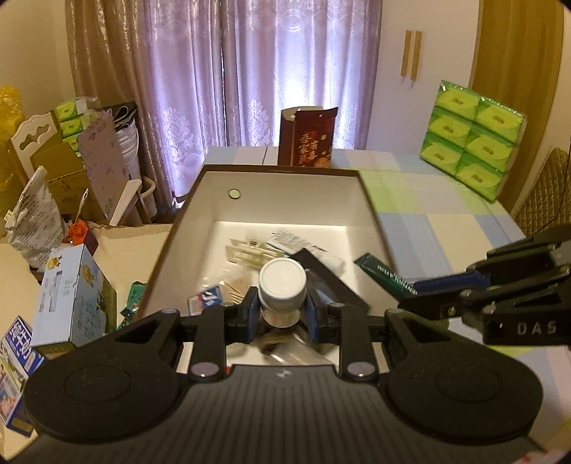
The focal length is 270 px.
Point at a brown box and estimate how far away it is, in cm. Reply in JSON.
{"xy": [306, 127], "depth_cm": 48.9}
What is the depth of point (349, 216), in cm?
44.8
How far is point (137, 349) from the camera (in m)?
0.06
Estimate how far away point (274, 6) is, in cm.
102.0
